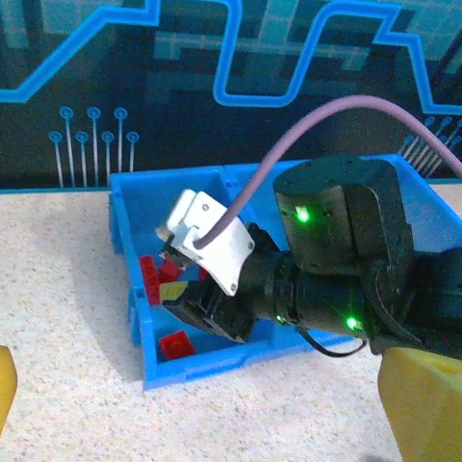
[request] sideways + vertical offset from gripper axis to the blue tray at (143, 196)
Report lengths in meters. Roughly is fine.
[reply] left 0.07m / down 0.11m
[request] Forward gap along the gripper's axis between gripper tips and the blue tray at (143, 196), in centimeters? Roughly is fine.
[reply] 39cm
